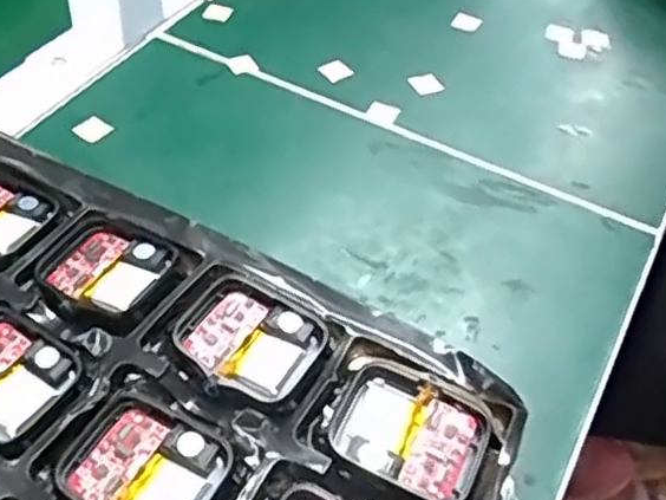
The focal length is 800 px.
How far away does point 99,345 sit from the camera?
249mm

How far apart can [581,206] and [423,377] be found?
189mm

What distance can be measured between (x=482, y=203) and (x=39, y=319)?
224mm

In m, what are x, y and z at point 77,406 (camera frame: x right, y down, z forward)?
(-0.076, 0.046, 0.235)

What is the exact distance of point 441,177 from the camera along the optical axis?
0.41m

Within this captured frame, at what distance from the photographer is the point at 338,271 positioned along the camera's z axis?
36.1 cm

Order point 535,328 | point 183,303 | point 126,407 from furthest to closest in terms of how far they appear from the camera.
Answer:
point 535,328 → point 183,303 → point 126,407

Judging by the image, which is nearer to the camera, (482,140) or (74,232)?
(74,232)

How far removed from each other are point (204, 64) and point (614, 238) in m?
0.24

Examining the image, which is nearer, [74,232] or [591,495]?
[74,232]

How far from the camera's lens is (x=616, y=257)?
15.06 inches

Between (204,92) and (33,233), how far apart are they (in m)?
0.17

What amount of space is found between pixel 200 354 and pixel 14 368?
0.06 m

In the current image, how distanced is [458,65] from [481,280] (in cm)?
16.3

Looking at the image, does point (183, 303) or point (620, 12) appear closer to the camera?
point (183, 303)

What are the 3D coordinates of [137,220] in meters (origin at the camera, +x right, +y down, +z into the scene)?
(-0.071, -0.011, 0.286)

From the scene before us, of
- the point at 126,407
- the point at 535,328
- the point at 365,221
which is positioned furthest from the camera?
the point at 365,221

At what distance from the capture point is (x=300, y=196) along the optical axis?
388 millimetres

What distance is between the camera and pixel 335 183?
0.40m

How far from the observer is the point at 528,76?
18.71 inches

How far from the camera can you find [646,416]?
2.087ft

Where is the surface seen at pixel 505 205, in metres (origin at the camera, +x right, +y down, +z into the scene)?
(0.084, -0.022, 0.399)

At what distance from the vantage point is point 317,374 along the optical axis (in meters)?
0.25
